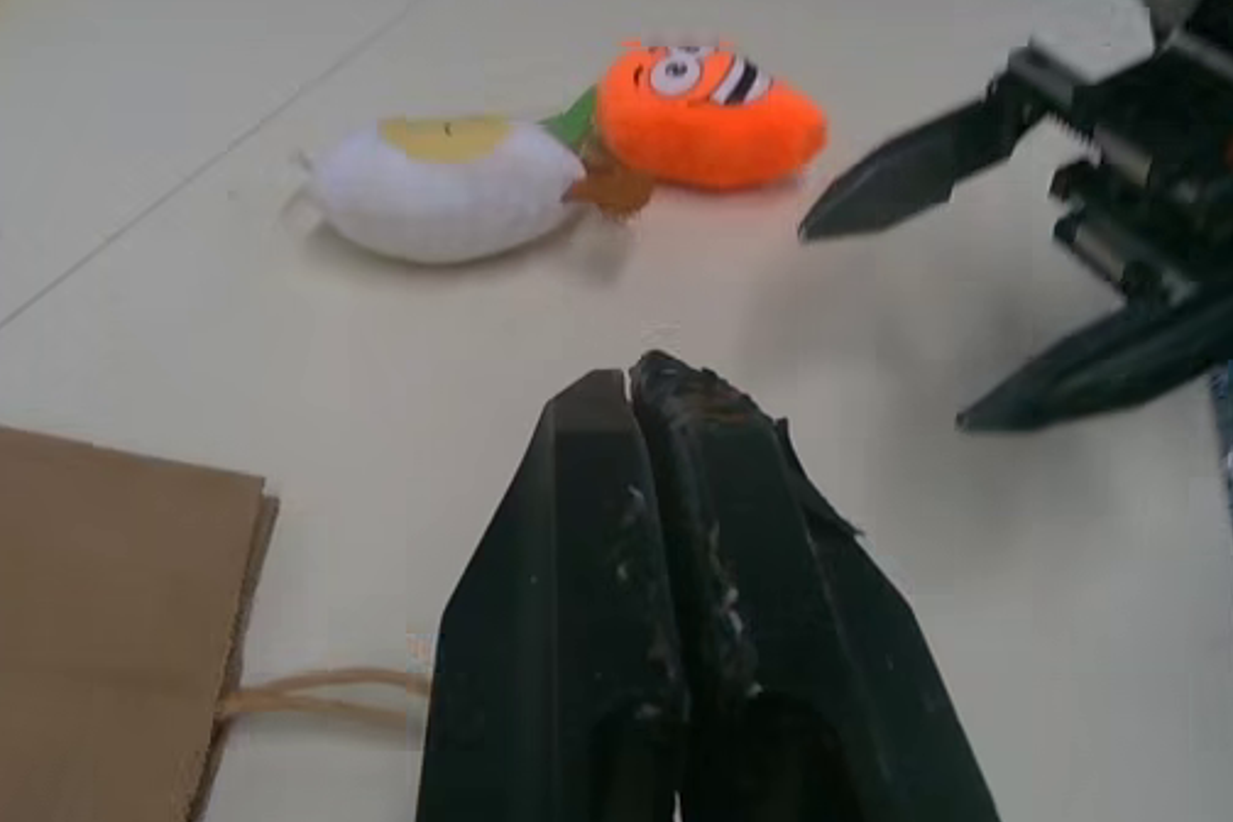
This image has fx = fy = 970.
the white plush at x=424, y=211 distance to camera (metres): 0.327
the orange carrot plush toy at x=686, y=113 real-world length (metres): 0.089
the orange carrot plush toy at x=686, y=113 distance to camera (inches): 14.7
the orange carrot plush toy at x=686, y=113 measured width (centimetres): 5.5
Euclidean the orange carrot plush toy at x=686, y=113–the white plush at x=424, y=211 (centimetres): 11.4
